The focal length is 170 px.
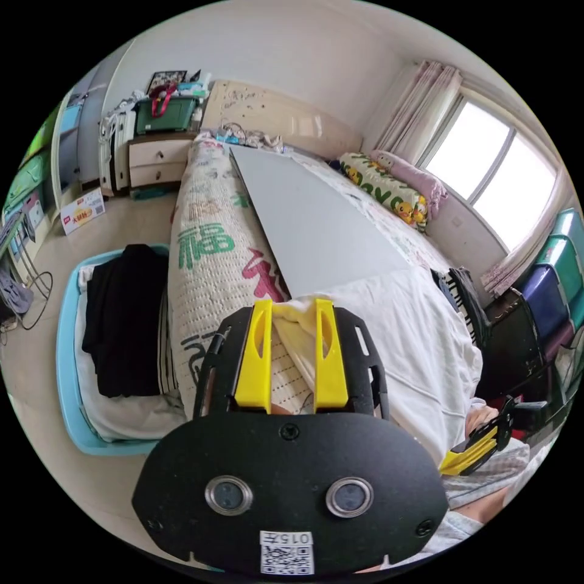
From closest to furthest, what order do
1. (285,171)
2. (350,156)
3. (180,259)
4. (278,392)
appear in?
(278,392) → (180,259) → (285,171) → (350,156)

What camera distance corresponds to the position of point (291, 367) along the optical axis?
0.695 ft

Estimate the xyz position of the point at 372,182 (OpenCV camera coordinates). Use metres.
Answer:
(0.891, -1.290, 1.531)

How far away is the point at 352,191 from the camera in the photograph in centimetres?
119.4

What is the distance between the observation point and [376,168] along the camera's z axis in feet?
5.100

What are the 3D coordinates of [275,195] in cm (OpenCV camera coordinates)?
(-5.9, -34.6, 51.8)

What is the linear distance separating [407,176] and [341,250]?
1.947 meters

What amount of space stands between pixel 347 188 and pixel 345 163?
3.331 feet

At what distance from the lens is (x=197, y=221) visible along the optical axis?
13.65 inches

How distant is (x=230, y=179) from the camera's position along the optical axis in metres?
0.552

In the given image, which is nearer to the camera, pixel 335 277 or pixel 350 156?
pixel 335 277

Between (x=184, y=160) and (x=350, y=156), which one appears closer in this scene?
(x=184, y=160)

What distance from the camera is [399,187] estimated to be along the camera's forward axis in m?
1.360

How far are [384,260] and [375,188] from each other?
5.223 ft

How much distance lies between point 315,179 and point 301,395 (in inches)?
45.98

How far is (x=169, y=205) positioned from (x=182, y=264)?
1602 mm

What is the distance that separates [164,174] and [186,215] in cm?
157.4

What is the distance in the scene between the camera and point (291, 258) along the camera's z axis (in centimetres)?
33.2

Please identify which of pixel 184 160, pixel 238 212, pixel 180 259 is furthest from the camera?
pixel 184 160

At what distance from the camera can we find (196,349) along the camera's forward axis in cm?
19.8

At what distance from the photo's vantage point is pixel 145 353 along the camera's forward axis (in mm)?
352

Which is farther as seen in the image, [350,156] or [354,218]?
[350,156]

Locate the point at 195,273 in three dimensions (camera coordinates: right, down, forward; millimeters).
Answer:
(-166, -41, 260)
